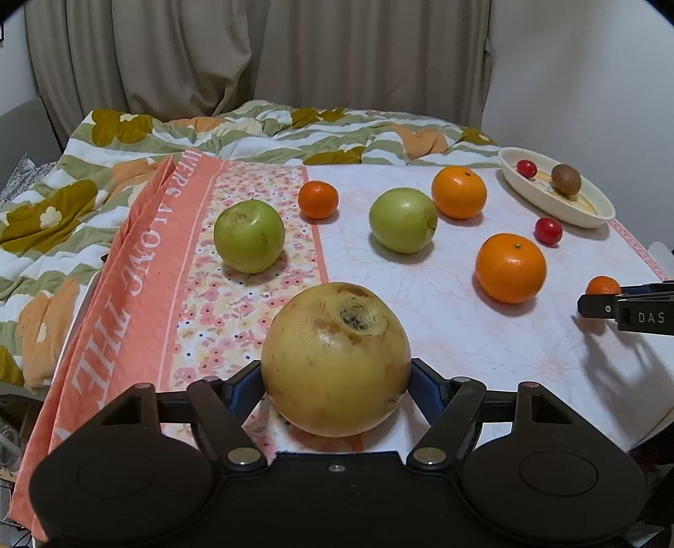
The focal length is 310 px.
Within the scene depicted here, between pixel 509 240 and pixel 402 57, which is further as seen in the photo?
pixel 402 57

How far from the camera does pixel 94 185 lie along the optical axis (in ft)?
2.10

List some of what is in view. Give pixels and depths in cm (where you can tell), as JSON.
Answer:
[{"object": "salmon lettered band", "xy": [139, 270]}, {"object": "large yellow pear", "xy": [336, 358], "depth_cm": 11.2}]

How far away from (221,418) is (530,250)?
0.23 m

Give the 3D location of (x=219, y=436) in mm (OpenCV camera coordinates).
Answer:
(-29, 35, 69)

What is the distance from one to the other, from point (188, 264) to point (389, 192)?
172 millimetres

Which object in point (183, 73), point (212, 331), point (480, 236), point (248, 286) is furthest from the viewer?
point (183, 73)

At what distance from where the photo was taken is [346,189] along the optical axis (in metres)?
0.33

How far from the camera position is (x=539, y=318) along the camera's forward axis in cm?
21.3

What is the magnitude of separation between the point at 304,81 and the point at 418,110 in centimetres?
58.8

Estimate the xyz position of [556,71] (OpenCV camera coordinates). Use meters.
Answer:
(0.803, -0.816, 0.714)

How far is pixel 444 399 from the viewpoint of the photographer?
4.10 inches

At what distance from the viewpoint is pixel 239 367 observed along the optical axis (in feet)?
0.58

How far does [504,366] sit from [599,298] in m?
0.09

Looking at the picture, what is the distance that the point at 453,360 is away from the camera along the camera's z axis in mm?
187

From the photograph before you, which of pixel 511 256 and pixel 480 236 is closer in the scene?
pixel 511 256

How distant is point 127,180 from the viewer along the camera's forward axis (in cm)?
66.5

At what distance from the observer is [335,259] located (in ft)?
0.81
